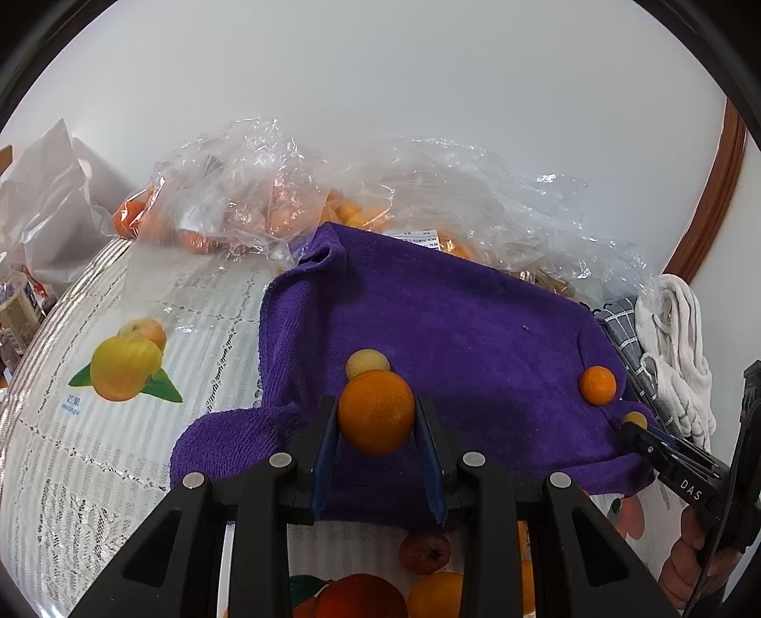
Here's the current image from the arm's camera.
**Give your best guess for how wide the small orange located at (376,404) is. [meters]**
0.028 meters

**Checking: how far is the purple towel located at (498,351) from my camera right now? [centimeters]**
23.6 centimeters

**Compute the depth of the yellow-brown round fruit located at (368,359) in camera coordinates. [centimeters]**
16.2 centimeters

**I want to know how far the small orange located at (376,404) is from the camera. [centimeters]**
10.3 centimeters

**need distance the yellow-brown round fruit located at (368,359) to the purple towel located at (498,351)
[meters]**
0.131 meters

